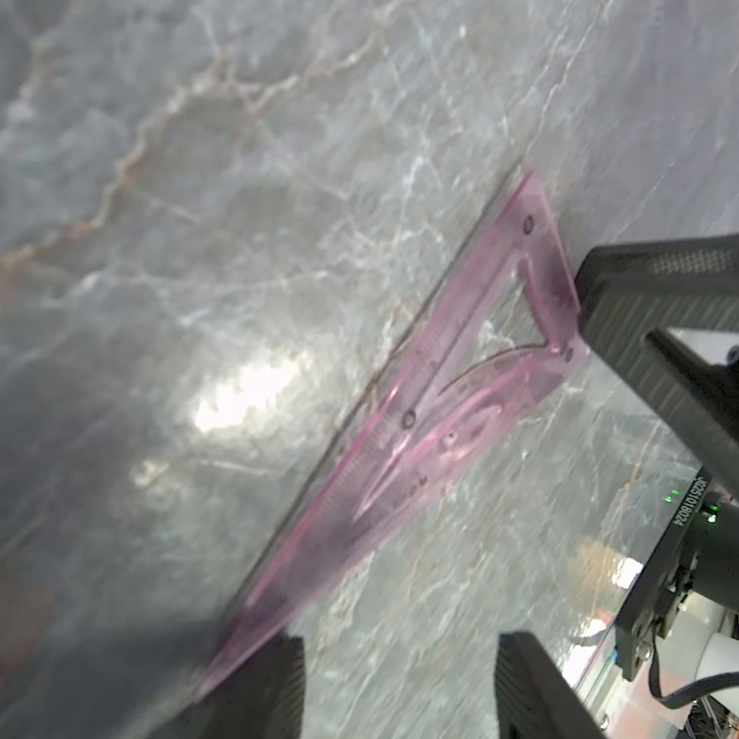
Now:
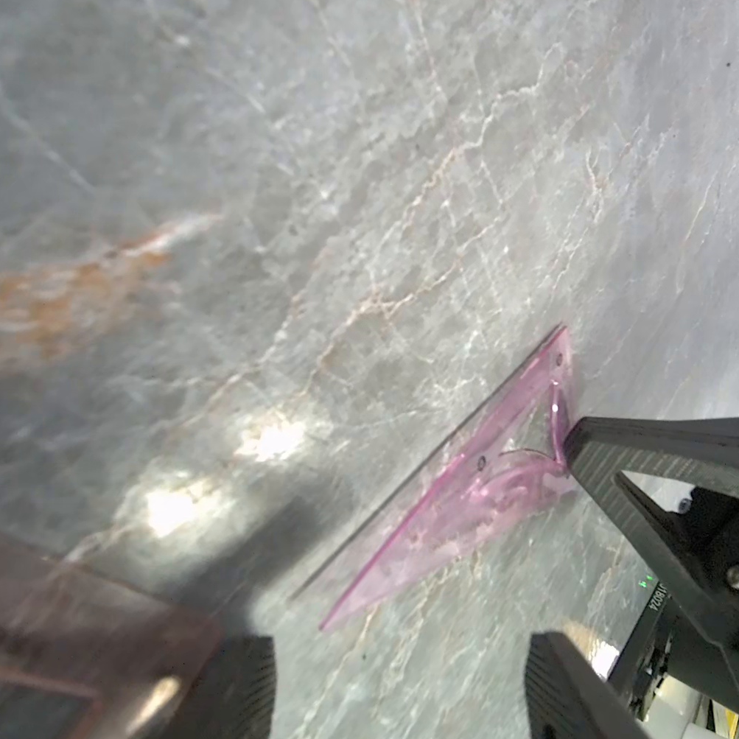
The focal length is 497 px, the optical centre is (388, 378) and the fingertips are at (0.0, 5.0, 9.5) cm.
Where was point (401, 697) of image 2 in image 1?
[351, 645]
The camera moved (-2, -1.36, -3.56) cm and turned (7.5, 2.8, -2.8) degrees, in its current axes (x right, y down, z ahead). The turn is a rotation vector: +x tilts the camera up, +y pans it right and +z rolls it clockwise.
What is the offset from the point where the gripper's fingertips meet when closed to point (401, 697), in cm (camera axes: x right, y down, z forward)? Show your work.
In image 1: (351, 645)
Lens distortion: small
Corrected for the turn = (351, 645) rotated by (-7.5, -2.8, 2.8) degrees = (306, 735)
Parallax in x = 306 - 401 = -95 px
Pixels from centre = 306 - 388 = -82 px
Depth = (focal length · move right - pixels from centre · move ahead) / parallax = (497 · (-2) - (-82) · (-3.56)) / (-95) = (-994 - 291.92) / (-95) = -1285.92 / (-95) = 13.5 cm
Right of the camera ≈ 0.3 cm
Down from the camera ≈ 8.1 cm
From the fingertips = (right, down, depth) - fingertips = (0.3, 8.1, 13.5) - (0.0, 5.0, 9.5) = (0.3, 3.1, 4.0) cm
Would closing now pinch that exact spot? no
